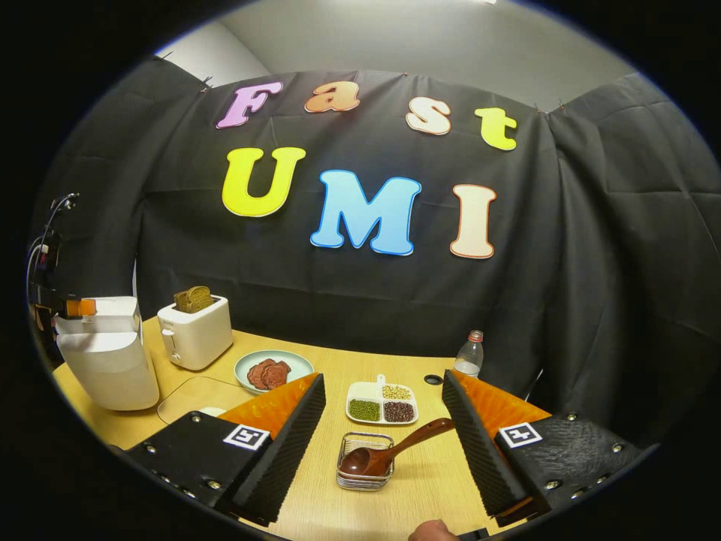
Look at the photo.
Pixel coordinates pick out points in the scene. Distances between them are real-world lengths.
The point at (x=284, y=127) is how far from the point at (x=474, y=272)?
973 mm

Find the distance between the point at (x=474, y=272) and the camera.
795 mm

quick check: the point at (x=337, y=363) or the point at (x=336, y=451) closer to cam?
the point at (x=336, y=451)

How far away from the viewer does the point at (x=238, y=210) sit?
807 mm

